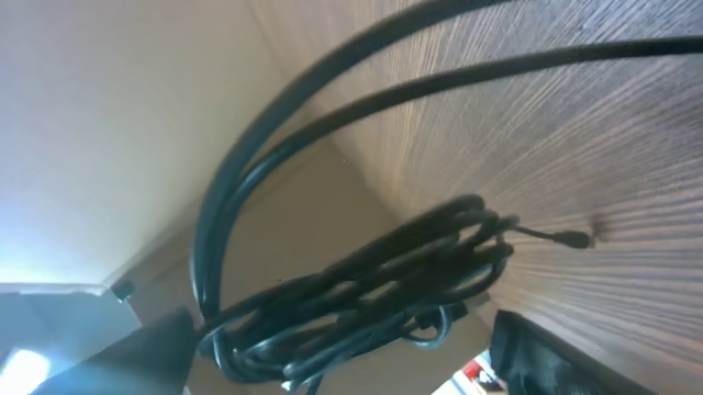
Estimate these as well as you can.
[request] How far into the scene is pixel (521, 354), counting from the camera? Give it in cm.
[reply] 8.0
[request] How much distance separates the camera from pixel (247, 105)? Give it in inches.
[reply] 31.3
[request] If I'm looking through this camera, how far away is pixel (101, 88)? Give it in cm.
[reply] 53.5
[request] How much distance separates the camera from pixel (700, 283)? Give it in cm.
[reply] 16.5
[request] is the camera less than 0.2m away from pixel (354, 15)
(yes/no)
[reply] no
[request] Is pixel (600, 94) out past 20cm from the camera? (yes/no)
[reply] no
